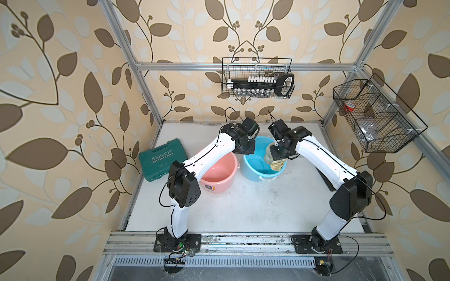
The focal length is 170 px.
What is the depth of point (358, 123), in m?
0.72
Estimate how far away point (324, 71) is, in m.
0.97
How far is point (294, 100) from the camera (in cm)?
112.4
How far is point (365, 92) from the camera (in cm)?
84.7
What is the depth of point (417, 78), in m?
0.65
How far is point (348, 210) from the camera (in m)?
0.46
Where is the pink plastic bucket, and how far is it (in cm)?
(219, 179), 76.2 cm
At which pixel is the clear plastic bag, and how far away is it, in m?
(370, 130), 0.738 m
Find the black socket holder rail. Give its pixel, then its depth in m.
(283, 83), 0.850 m
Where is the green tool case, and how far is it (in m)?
(155, 163), 0.961 m
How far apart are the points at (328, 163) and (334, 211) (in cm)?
14.7
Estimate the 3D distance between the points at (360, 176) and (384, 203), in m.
0.50
